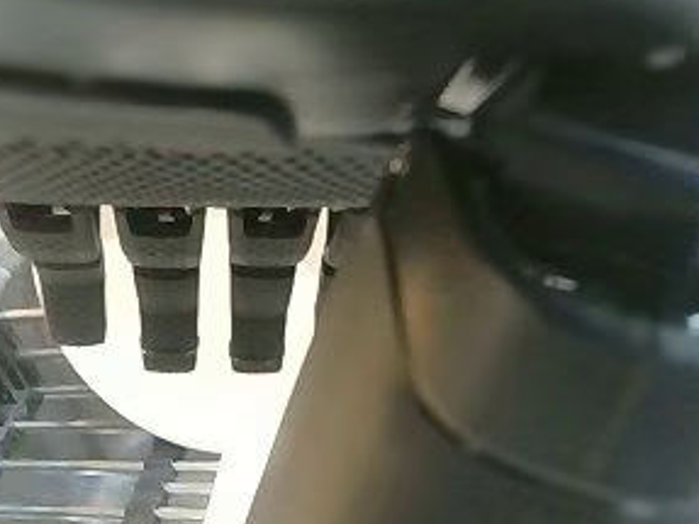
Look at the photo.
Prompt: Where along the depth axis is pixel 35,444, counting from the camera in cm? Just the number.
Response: 39.5

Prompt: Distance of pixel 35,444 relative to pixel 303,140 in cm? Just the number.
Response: 38.8

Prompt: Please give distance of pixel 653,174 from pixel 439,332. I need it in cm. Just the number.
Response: 2.0

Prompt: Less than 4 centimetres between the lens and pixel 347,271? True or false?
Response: False

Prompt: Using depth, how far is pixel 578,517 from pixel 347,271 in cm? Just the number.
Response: 3.0

